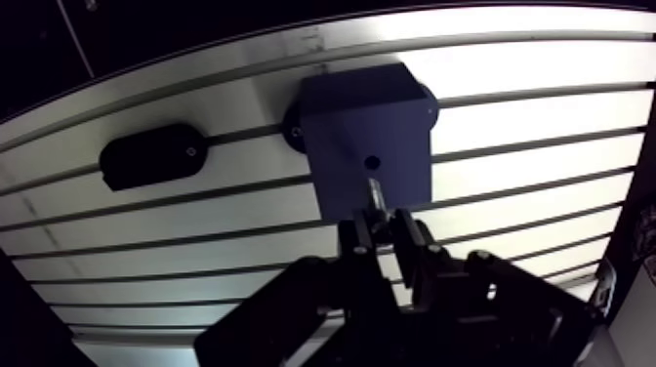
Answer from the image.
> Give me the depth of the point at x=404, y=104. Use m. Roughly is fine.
Approximately 0.20 meters.
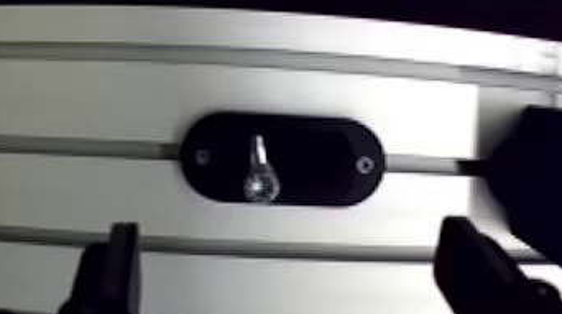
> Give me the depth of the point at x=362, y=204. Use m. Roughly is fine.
Approximately 0.33 meters.
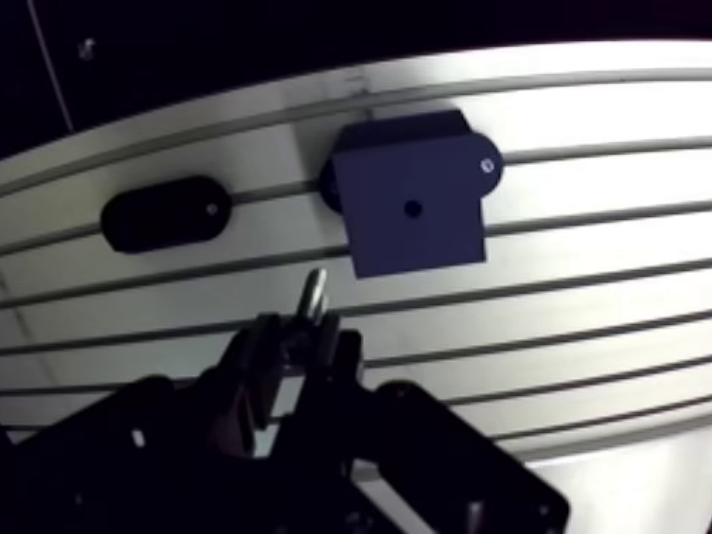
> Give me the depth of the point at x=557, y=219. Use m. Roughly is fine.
Approximately 0.36 meters.
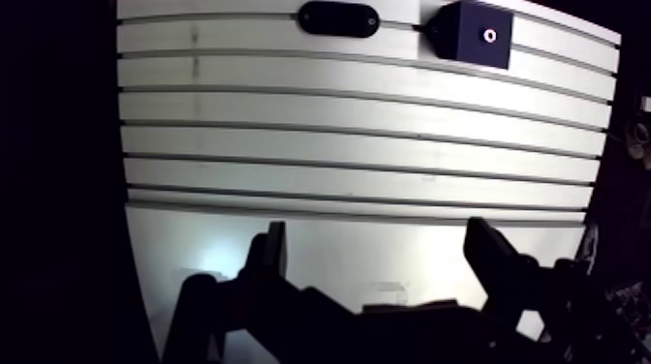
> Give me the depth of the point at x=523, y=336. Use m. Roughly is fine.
Approximately 0.09 meters.
